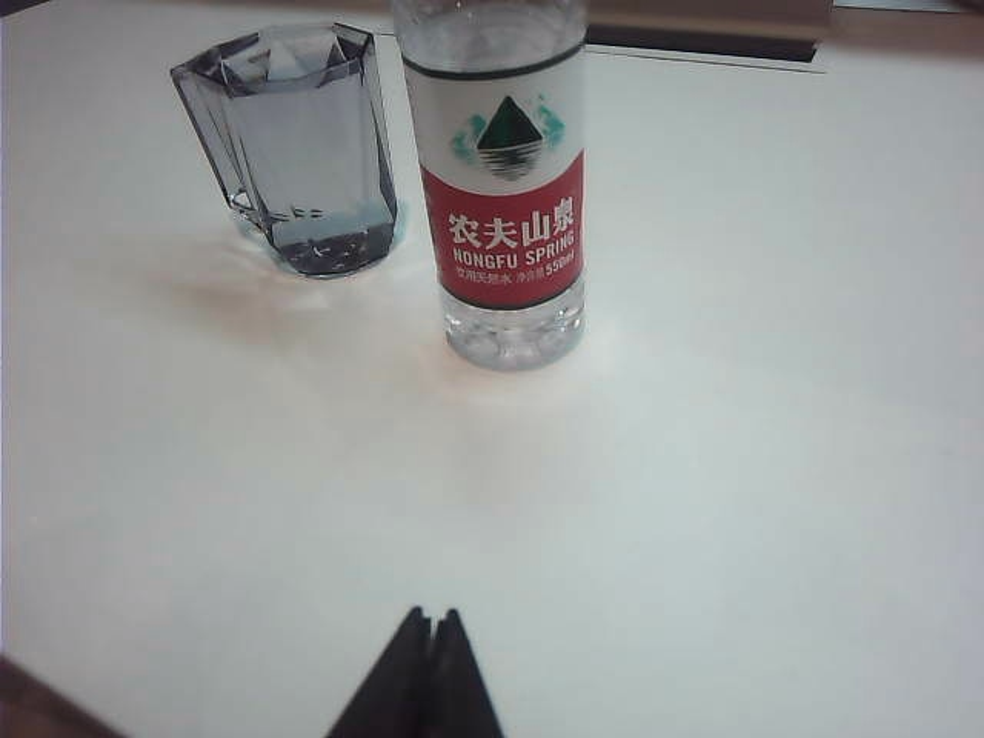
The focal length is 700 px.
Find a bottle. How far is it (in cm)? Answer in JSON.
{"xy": [494, 69], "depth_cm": 21.2}
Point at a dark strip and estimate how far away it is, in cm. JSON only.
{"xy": [561, 57], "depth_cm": 21.6}
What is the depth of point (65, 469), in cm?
28.1
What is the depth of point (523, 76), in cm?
21.4
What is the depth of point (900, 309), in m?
0.307
